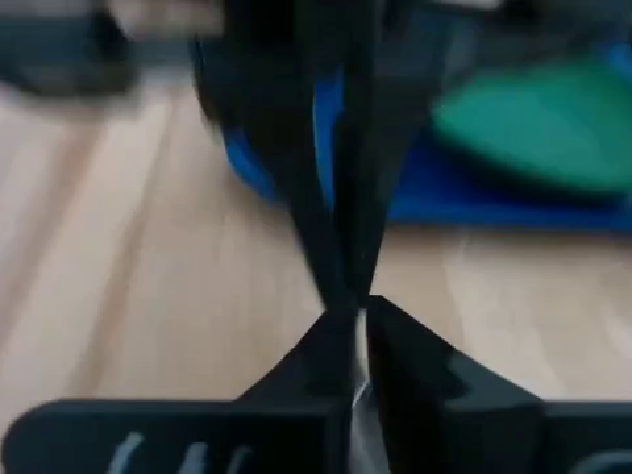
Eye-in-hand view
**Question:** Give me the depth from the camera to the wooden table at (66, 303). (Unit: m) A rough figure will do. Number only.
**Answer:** 0.21

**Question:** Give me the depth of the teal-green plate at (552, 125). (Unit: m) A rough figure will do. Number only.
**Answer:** 0.38

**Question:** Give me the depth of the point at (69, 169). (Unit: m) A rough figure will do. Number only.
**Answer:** 0.27

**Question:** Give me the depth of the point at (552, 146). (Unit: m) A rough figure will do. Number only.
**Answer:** 0.36

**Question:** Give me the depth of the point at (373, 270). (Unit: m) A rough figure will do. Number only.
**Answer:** 0.13

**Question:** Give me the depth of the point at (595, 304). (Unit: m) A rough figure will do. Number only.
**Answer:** 0.26

